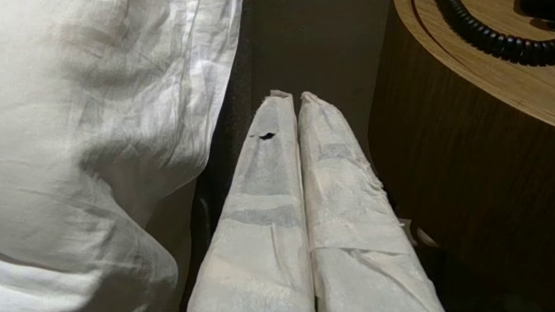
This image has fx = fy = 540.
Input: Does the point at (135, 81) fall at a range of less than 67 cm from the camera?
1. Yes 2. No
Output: 1
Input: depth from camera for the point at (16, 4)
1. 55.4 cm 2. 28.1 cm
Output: 2
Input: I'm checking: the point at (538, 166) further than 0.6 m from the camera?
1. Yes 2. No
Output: 2
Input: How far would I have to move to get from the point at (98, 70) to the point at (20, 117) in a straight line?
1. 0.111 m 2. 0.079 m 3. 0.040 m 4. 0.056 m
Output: 4
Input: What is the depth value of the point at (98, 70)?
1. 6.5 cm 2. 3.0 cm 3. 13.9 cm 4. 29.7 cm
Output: 4
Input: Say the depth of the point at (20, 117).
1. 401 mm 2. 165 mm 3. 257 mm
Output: 3
